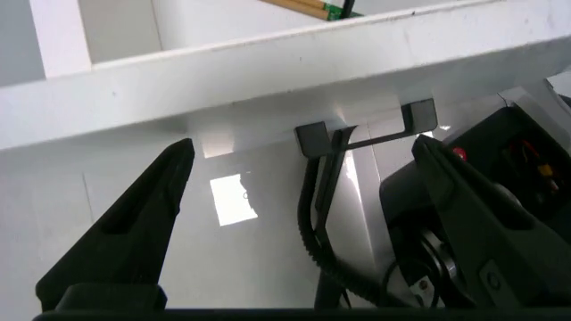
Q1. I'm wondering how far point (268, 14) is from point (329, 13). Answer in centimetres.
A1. Straight-line distance, point (329, 13) to point (268, 14): 5.8 centimetres.

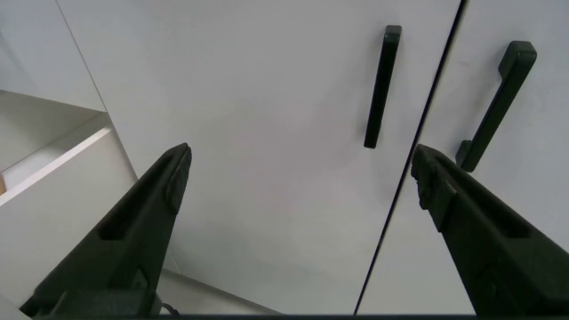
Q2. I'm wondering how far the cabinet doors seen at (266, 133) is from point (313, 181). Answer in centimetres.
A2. Straight-line distance, point (313, 181) to the cabinet doors seen at (266, 133): 7.9 centimetres.

